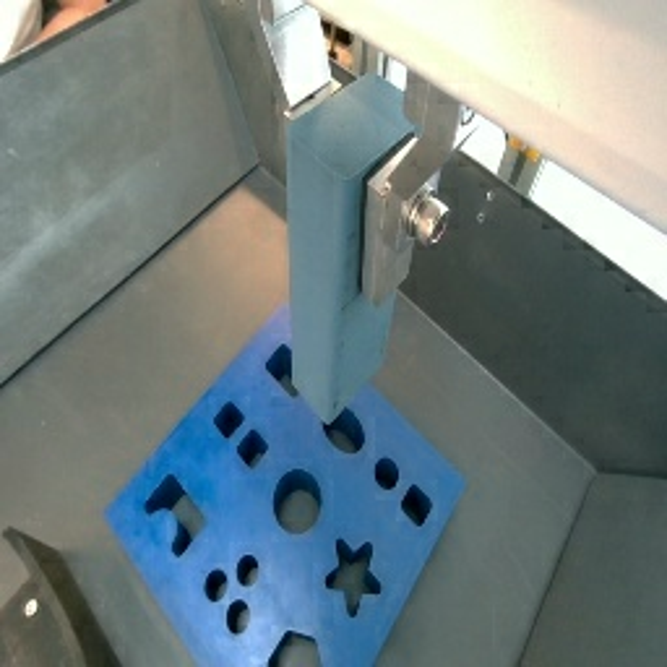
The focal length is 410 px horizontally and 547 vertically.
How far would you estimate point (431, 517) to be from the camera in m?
0.351

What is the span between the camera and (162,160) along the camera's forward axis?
51.7 cm

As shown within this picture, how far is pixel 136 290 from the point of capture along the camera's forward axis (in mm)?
503

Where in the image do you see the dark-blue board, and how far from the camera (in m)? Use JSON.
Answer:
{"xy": [272, 496], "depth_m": 0.356}

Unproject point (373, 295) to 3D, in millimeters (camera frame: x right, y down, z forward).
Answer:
(16, -9, 137)

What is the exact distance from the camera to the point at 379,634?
314 mm

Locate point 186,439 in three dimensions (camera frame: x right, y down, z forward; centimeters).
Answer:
(-12.9, 7.4, 37.5)

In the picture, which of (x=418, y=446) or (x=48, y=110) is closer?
(x=418, y=446)

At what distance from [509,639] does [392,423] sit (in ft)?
0.574

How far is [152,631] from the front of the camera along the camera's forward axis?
13.94 inches

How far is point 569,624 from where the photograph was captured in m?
0.340

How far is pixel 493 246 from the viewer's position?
0.401m

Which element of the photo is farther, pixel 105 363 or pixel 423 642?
pixel 105 363

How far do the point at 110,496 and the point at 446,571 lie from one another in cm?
33.1

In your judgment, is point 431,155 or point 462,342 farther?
point 462,342

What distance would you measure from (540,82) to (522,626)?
0.403m

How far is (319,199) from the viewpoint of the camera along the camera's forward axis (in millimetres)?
120

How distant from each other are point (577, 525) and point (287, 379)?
0.311 m
